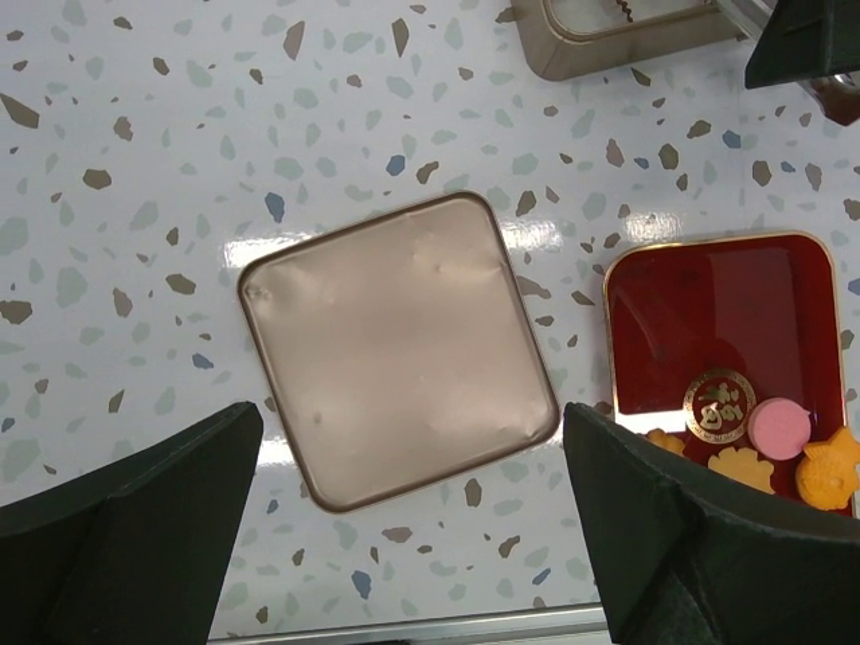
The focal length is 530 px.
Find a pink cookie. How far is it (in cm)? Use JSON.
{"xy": [781, 429], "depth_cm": 37.5}
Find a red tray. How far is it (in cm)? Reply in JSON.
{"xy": [739, 305], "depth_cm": 38.0}
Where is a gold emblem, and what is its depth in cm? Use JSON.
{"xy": [720, 397], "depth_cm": 38.0}
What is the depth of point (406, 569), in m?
0.374
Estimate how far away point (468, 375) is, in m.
0.372
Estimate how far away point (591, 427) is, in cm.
12.4
